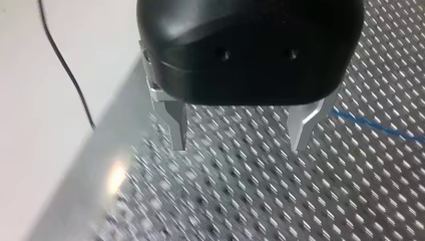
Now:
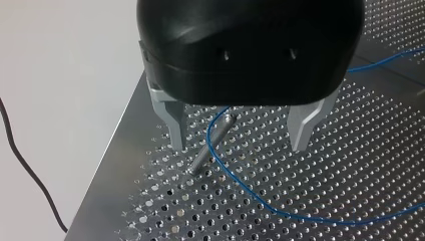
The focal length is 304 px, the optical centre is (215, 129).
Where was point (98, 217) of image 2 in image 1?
[125, 116]
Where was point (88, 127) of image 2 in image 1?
[127, 34]
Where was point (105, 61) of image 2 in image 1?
out of view
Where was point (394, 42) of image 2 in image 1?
out of view
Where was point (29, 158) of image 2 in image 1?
[68, 56]
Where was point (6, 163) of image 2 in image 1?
[46, 58]
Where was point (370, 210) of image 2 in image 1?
out of view
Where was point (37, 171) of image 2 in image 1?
[73, 68]
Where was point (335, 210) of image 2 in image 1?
[406, 147]
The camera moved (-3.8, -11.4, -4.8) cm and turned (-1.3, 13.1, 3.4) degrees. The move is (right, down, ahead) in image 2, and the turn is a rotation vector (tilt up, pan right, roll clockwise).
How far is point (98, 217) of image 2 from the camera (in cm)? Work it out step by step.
Same point in image 1: (125, 116)
Lens distortion: small
Without the rotation = (125, 116) rotated by (1.3, -13.1, -3.4) degrees = (41, 115)
Disparity in y = 115 - 217 = -102 px
Pixels from centre = 115 - 129 = -14 px
Depth = (focal length × move down - pixels from centre × move ahead) / disparity = (304 × (-11.4) - (-14) × (-4.8)) / (-102) = (-3465.6 - 67.2) / (-102) = -3532.8 / (-102) = 34.6 cm
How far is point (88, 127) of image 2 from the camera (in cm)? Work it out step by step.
Same point in image 1: (127, 34)
Lens distortion: small
Without the rotation = (127, 34) rotated by (1.3, -13.1, -3.4) degrees = (37, 24)
Disparity in y = 24 - 127 = -103 px
Pixels from centre = 24 - 129 = -105 px
Depth = (focal length × move down - pixels from centre × move ahead) / disparity = (304 × (-11.4) - (-105) × (-4.8)) / (-103) = (-3465.6 - 504) / (-103) = -3969.6 / (-103) = 38.5 cm
